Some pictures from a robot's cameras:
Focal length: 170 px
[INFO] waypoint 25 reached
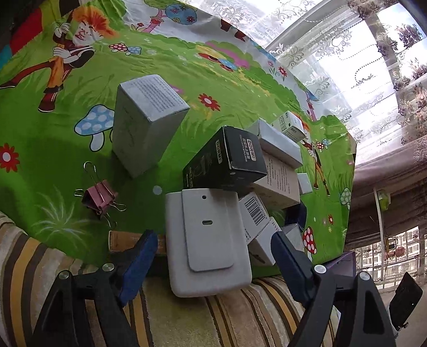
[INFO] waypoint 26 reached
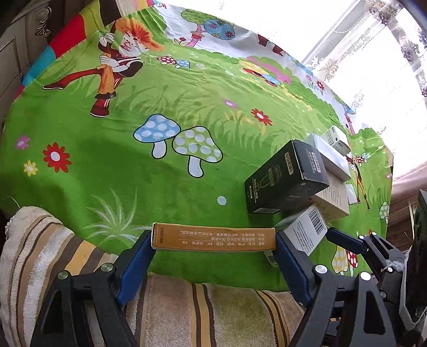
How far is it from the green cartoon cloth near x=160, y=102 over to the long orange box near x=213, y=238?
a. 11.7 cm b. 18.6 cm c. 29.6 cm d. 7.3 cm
b. 18.6 cm
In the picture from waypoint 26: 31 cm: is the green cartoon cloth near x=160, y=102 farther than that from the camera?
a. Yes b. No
b. No
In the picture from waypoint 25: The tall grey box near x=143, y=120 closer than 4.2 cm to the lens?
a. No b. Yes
a. No
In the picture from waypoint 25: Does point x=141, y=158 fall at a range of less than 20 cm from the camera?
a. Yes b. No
a. Yes
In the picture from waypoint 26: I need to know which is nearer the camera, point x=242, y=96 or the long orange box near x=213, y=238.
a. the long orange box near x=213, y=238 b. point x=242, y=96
a. the long orange box near x=213, y=238
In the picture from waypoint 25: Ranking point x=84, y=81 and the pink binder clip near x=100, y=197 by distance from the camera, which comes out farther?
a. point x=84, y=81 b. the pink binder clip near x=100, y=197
a. point x=84, y=81
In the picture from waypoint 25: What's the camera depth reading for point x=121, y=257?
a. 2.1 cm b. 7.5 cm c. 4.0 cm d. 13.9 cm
b. 7.5 cm
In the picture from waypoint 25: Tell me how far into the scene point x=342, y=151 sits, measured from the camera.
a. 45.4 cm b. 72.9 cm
a. 45.4 cm
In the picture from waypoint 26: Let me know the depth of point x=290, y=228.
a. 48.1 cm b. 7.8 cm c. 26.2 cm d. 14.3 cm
d. 14.3 cm
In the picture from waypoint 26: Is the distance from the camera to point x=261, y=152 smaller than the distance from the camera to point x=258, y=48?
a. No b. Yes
b. Yes
